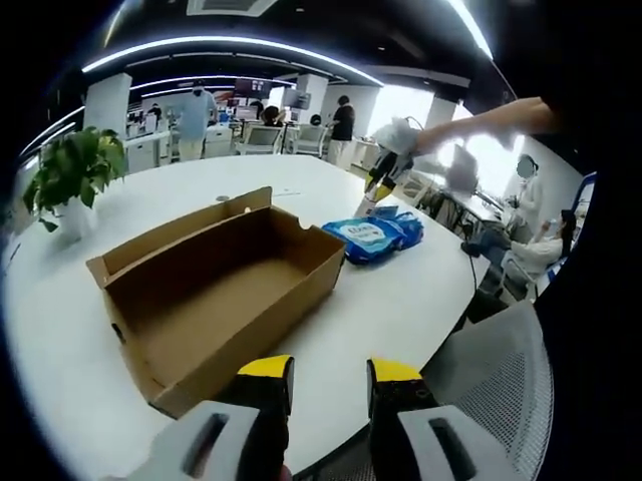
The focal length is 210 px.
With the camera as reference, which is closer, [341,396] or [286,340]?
[341,396]

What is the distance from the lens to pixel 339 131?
2.913m

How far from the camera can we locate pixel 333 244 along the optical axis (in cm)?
30.1

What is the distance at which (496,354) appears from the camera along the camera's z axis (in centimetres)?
19.4

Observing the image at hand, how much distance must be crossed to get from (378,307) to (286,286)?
0.152m

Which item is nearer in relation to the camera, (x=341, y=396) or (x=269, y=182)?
(x=341, y=396)

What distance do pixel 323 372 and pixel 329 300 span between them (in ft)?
0.396

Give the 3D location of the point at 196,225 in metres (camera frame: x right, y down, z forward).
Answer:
(-0.279, -0.072, 0.371)

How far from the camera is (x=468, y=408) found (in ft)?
0.502

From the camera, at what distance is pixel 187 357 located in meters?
0.190

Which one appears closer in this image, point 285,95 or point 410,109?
point 285,95

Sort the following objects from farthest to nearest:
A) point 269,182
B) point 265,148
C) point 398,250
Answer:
point 265,148, point 269,182, point 398,250

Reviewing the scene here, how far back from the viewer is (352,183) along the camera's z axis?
0.869 m

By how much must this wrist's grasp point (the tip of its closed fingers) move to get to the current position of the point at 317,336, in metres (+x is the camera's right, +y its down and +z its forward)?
(-0.015, 0.050, 0.145)

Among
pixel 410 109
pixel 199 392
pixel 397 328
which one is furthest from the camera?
pixel 410 109

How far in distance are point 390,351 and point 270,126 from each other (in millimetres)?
2514

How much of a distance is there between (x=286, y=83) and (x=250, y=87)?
3.063 meters

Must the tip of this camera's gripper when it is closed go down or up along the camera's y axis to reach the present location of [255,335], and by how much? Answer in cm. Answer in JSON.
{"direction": "down", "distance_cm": 2.0}

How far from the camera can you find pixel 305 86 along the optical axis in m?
3.926

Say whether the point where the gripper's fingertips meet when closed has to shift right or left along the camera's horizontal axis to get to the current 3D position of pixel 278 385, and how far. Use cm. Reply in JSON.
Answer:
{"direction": "left", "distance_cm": 1.8}

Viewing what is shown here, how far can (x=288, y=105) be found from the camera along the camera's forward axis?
2766 mm

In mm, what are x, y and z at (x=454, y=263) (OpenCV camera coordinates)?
(348, 7, 521)

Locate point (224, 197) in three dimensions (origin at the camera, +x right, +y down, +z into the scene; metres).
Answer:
(-0.303, -0.178, 0.528)

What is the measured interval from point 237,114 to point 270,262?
10.444 ft

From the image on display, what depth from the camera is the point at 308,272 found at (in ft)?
1.143

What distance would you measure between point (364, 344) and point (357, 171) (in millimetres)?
4481

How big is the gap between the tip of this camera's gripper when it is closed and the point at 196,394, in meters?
0.134
